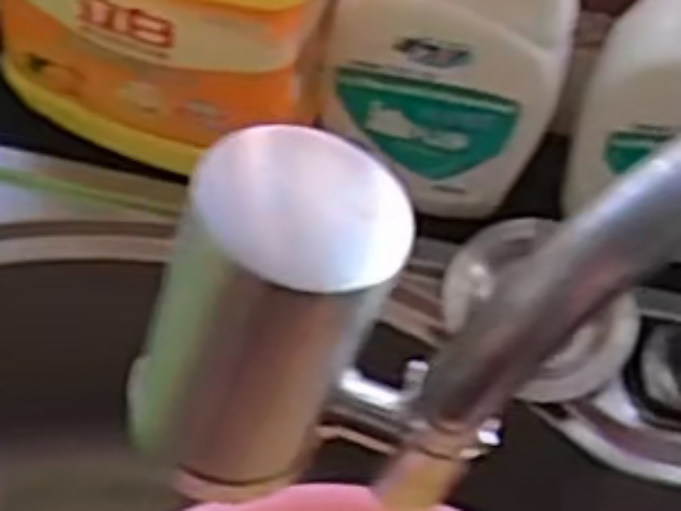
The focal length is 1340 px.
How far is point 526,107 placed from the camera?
558 mm

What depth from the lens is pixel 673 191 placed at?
0.343m

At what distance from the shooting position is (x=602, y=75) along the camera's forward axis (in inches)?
22.53

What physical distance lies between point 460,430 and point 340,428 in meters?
0.036

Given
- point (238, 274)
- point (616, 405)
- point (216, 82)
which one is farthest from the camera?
point (616, 405)

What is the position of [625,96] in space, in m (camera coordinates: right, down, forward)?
(0.117, -0.066, 0.561)

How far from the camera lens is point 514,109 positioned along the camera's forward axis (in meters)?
0.559

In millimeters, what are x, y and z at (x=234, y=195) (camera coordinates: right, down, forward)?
(-27, -15, 336)

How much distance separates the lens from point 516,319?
359mm

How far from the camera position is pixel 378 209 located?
1.122 feet

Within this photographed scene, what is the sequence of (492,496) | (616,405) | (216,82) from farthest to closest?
(492,496) → (616,405) → (216,82)

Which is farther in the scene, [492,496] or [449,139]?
[492,496]

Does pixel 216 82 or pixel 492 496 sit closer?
pixel 216 82

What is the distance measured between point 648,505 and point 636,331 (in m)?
0.171

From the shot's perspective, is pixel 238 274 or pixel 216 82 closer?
pixel 238 274

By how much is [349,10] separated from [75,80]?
4.97 inches

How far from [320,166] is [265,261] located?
29mm

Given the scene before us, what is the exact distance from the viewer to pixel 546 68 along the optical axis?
542 mm

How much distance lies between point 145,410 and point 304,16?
204 millimetres

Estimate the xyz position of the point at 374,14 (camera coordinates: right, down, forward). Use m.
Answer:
(0.014, -0.099, 0.547)

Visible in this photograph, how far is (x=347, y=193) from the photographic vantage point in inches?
13.43

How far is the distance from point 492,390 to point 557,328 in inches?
0.98

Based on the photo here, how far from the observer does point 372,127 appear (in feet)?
1.930
